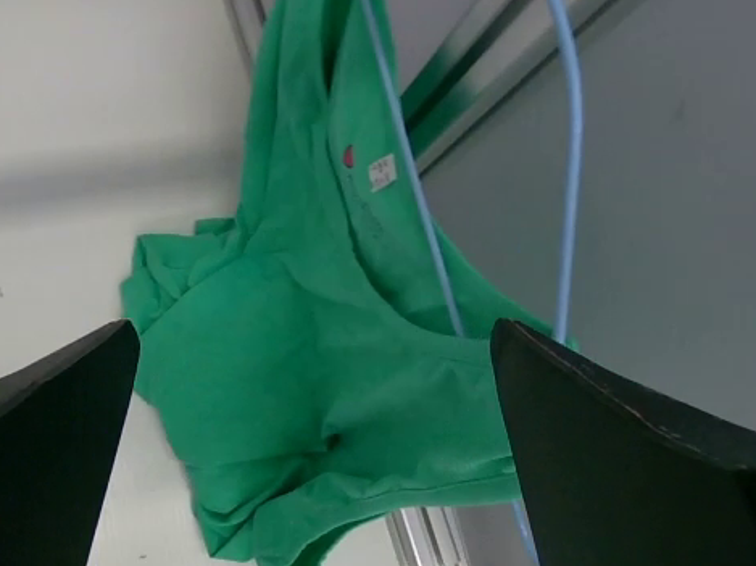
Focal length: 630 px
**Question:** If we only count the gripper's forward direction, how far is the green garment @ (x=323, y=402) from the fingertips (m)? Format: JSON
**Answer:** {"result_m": 0.140}

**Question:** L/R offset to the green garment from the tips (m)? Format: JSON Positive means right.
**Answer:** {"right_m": 0.007}

